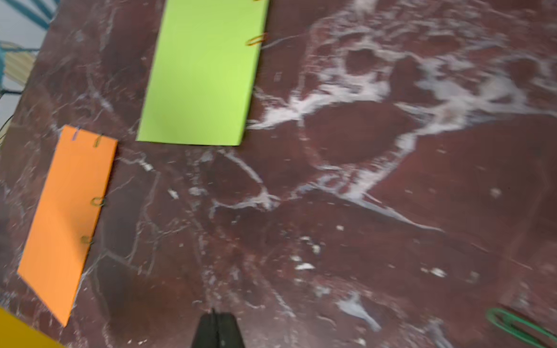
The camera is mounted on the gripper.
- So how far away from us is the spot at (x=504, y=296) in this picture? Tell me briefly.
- Estimated at 7.7 inches.
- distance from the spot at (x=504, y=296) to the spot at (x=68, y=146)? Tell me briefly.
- Straight line: 18.5 inches.
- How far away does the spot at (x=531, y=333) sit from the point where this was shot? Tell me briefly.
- 7.4 inches or so.
